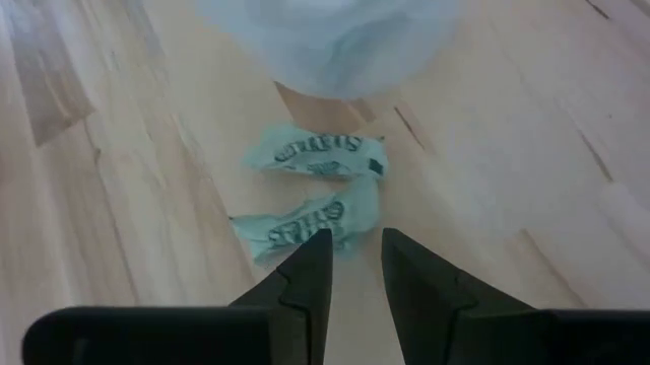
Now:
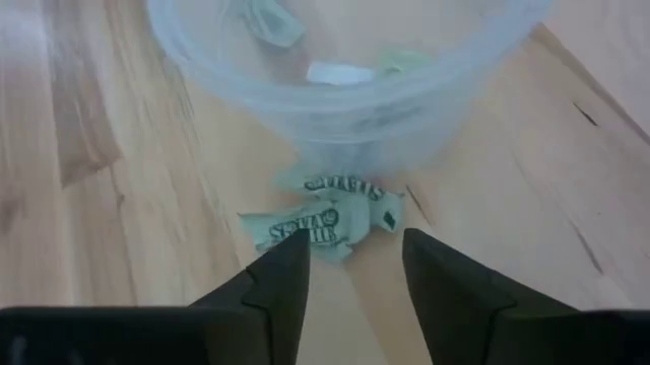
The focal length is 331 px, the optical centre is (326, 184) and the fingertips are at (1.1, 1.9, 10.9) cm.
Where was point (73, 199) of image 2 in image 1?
[49, 158]
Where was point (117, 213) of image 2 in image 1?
[95, 168]
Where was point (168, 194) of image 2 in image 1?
[145, 144]
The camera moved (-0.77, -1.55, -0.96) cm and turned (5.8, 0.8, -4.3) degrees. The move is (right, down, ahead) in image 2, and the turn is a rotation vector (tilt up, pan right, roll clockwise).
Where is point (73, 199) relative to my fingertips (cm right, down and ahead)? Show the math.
Match in image 1: (49, 158)
Lens distortion: small
Without the rotation = (49, 158) rotated by (-5.8, -0.8, 4.3) degrees = (44, 170)
Parallax in x = 44 − 73 = -29 px
Pixels from centre = 44 − 326 = -282 px
Depth = (focal length × move right − pixels from centre × move ahead) / parallax = (331 × (-0.77) − (-282) × (-0.96)) / (-29) = (-254.87 − 270.72) / (-29) = -525.59 / (-29) = 18.1 cm
Right of the camera ≈ -14.0 cm
Down from the camera ≈ 0.8 cm
Offset = (right, down, depth) − fingertips = (-14.0, 0.8, 18.1) − (1.1, 1.9, 10.9) = (-15.1, -1.1, 7.2) cm
Between the fingers? no
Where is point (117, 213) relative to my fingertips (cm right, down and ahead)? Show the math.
Match in image 1: (95, 168)
Lens distortion: small
Without the rotation = (95, 168) rotated by (-5.8, -0.8, 4.3) degrees = (89, 184)
Parallax in y = 184 − 213 = -29 px
Pixels from centre = 184 − 184 = 0 px
Depth = (focal length × move down − pixels from centre × move ahead) / parallax = (331 × (-1.55) − 0 × (-0.96)) / (-29) = (-513.05 − 0) / (-29) = -513.05 / (-29) = 17.7 cm
Right of the camera = (x − centre x) × depth / focal length = (117 − 326) × 17.7 / 331 = -11.2 cm
Down from the camera = (y − centre y) × depth / focal length = (213 − 184) × 17.7 / 331 = 1.6 cm
Offset = (right, down, depth) − fingertips = (-11.2, 1.6, 17.7) − (1.1, 1.9, 10.9) = (-12.3, -0.3, 6.8) cm
Between the fingers? no
